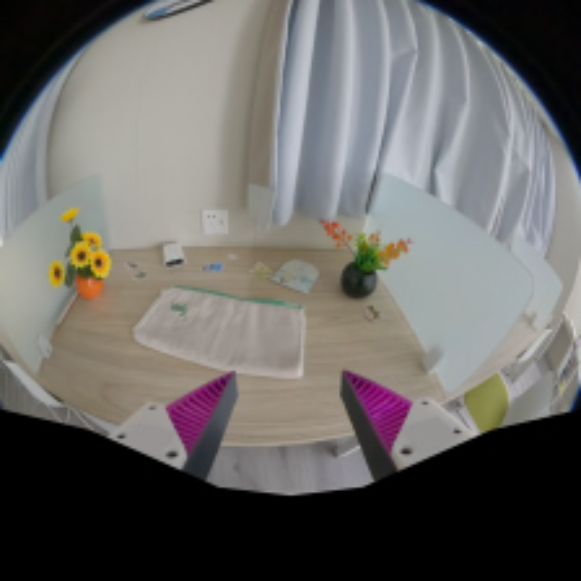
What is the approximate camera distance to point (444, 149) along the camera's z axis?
639 millimetres

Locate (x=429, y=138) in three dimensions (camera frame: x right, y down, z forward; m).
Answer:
(0.565, -0.617, 0.629)

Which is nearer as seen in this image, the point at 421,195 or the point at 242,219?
the point at 421,195

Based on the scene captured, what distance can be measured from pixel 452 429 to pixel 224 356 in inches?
15.85

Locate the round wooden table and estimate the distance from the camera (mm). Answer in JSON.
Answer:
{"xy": [312, 379], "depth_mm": 413}

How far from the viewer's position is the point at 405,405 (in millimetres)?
96

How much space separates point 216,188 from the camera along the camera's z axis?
62.8cm

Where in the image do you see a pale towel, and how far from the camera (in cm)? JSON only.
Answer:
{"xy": [219, 328], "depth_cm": 45.9}

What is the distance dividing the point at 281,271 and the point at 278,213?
6.98 inches

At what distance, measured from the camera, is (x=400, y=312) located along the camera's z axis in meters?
0.595

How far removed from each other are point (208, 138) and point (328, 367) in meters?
0.683

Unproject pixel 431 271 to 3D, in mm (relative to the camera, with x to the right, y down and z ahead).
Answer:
(333, -44, 461)

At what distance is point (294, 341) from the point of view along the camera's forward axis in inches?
18.28

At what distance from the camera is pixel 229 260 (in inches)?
27.52

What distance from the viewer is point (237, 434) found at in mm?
309

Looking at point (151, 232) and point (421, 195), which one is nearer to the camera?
point (421, 195)

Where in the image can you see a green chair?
(491, 398)

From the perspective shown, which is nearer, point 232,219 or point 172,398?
point 172,398

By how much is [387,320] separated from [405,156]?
0.631 meters

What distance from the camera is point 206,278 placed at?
61.2cm
